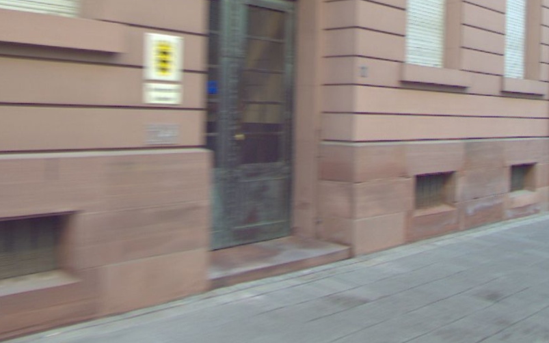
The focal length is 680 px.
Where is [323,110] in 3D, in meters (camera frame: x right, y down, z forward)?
(0.48, -0.60, 6.94)

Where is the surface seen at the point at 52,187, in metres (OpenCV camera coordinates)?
(-1.35, 0.10, 4.02)

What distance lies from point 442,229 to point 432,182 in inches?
23.0

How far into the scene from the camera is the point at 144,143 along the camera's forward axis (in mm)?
4664

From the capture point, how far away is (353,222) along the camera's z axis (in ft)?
22.2

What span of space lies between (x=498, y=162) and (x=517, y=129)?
0.90 metres

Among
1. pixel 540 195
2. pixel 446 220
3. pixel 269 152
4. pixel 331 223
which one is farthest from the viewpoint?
pixel 540 195

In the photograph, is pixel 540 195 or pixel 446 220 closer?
pixel 446 220

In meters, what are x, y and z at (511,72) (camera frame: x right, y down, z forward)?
(3.40, -1.40, 10.25)

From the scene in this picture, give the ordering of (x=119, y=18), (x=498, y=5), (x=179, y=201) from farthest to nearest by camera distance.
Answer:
1. (x=498, y=5)
2. (x=179, y=201)
3. (x=119, y=18)

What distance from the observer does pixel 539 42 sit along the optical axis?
34.6 ft

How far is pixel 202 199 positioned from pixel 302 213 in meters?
2.17

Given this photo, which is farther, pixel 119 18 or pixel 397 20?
pixel 397 20

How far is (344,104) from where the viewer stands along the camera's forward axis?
6.78 metres

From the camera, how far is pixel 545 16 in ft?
34.5

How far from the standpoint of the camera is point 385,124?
7.12m

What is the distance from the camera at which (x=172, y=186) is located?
189 inches

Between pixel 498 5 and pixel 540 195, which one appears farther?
pixel 540 195

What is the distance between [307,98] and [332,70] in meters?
0.38

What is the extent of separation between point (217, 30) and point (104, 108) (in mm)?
2016

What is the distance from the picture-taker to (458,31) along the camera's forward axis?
8.46 meters

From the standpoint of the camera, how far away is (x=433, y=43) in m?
8.32

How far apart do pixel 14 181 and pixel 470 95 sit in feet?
20.5
